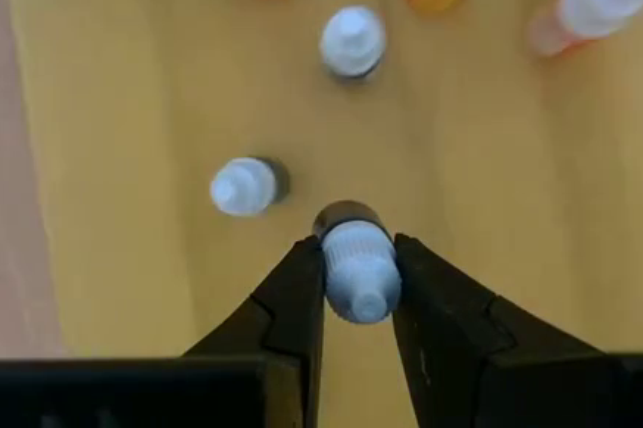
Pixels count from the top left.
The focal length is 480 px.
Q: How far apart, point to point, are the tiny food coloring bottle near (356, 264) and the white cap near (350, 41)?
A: about 6.8 cm
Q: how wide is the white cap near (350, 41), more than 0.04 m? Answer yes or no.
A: no
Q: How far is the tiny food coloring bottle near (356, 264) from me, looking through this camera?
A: about 8.7 cm
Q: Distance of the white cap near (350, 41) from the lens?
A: about 13.1 cm
